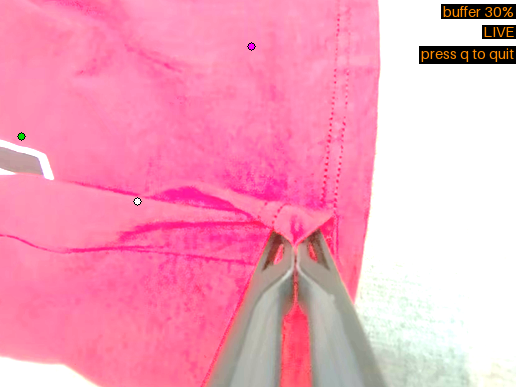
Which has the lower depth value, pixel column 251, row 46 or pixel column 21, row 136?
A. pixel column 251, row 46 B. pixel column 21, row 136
A
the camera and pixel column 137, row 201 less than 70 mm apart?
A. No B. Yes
A
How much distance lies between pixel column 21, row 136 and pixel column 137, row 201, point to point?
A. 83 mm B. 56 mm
A
